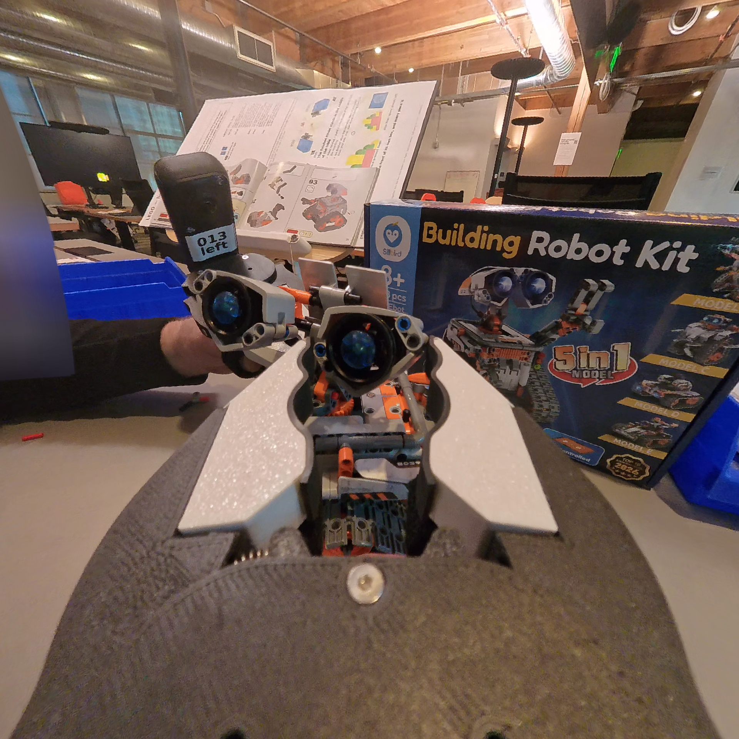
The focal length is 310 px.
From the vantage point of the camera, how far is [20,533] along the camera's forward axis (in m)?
0.236

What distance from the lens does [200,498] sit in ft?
0.217

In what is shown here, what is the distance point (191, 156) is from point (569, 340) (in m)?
0.324

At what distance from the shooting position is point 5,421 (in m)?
0.342

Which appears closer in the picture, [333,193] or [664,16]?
[333,193]

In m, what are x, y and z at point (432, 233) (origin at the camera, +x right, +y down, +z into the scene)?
(0.060, -0.130, 0.296)

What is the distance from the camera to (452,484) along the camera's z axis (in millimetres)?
70

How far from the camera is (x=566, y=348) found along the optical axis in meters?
0.272

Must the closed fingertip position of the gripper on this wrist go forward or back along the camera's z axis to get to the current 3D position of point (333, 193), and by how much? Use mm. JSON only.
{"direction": "forward", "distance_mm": 277}

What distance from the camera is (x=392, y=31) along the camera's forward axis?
15.228 ft

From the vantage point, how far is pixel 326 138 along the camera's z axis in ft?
1.533

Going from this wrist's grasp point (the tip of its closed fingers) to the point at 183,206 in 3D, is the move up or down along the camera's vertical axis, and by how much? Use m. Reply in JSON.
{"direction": "up", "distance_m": 0.100}

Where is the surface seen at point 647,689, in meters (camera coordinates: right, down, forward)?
(0.038, 0.044, 0.042)

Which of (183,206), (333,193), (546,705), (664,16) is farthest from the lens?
(664,16)

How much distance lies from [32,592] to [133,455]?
0.121 meters

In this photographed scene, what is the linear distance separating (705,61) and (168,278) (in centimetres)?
791.5

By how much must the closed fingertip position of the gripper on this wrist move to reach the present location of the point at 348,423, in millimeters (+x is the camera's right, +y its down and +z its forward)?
(-12, 45, 20)

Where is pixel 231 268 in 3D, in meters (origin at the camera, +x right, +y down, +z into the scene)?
(-0.120, -0.087, 0.269)

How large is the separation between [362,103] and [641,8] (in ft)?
19.921

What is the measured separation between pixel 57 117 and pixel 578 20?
7056mm

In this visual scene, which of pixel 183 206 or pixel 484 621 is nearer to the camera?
pixel 484 621

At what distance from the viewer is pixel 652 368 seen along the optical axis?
0.800ft

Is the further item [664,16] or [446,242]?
[664,16]

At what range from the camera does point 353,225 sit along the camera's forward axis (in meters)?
0.405

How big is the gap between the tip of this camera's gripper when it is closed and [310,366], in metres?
0.039

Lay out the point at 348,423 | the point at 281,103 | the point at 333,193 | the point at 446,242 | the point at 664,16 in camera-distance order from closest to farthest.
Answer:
the point at 348,423
the point at 446,242
the point at 333,193
the point at 281,103
the point at 664,16

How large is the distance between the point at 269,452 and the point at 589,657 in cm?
6.7
